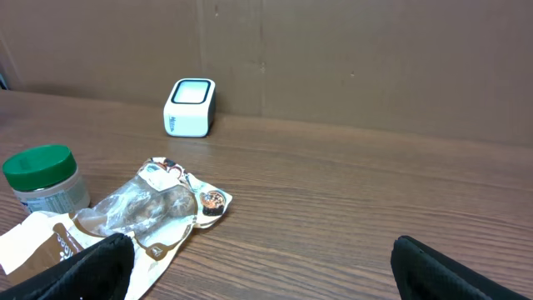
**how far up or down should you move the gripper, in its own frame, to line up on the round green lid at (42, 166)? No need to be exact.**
Down by 3 inches.

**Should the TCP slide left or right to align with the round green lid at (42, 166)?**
Left.

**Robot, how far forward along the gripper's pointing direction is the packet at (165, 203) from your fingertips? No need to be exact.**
Around 8 inches.

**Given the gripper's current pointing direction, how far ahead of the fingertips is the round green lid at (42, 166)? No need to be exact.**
Around 8 inches.

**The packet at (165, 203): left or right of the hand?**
Left.

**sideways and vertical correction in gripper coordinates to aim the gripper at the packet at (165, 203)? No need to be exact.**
Left by 5 inches, down by 5 inches.

